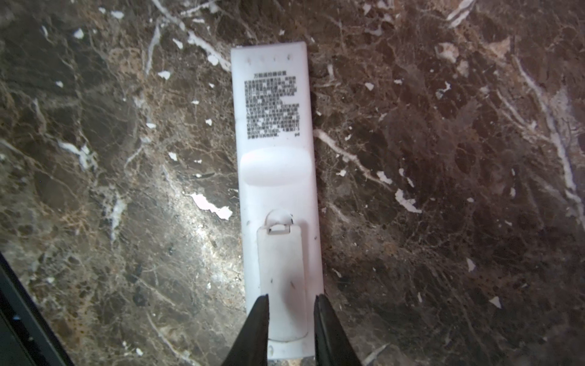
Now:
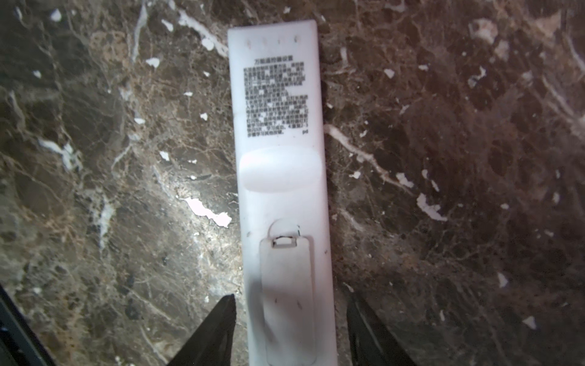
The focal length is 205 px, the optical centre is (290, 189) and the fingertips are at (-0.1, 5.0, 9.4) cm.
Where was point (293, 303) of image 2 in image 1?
[287, 284]
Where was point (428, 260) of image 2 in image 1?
[406, 247]
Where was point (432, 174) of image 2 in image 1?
[407, 172]
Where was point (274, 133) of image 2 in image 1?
[271, 135]
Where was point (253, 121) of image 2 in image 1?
[252, 125]
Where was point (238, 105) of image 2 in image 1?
[239, 112]
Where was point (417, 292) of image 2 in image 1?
[398, 276]
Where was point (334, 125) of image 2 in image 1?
[322, 130]
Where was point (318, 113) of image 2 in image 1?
[308, 119]
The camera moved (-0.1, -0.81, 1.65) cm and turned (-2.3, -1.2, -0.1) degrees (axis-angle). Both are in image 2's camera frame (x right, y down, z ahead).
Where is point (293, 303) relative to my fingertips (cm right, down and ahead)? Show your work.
Match in image 1: (287, 284)
Lens distortion: small
Corrected for the turn = (287, 284) rotated by (2.3, 1.2, 0.1) degrees = (291, 274)
Disparity in y = 274 - 303 = -29 px
Pixels from centre = 274 - 189 = 85 px
Depth = (focal length * move down - pixels from centre * move ahead) / disparity = (205 * (-0.81) - 85 * 1.65) / (-29) = (-166.05 - 140.25) / (-29) = -306.3 / (-29) = 10.6 cm
Right of the camera: about 0.1 cm
Down from the camera: about 5.5 cm
Offset = (right, down, depth) - fingertips = (0.1, 5.5, 10.6) - (-0.1, 5.0, 9.4) = (0.2, 0.5, 1.2) cm
Between the fingers? maybe
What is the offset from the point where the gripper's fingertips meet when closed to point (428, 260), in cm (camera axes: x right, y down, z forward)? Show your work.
Match in image 1: (406, 247)
Lens distortion: small
Corrected for the turn = (406, 247) rotated by (2.3, 1.2, 0.1) degrees = (410, 239)
Disparity in y = 239 - 260 = -21 px
Pixels from centre = 239 - 189 = 50 px
Depth = (focal length * move down - pixels from centre * move ahead) / disparity = (205 * (-0.81) - 50 * 1.65) / (-21) = (-166.05 - 82.5) / (-21) = -248.55 / (-21) = 11.8 cm
Right of the camera: about 8.0 cm
Down from the camera: about 3.8 cm
Offset = (right, down, depth) - fingertips = (8.0, 3.8, 11.8) - (-0.1, 5.0, 9.4) = (8.1, -1.2, 2.4) cm
Between the fingers? no
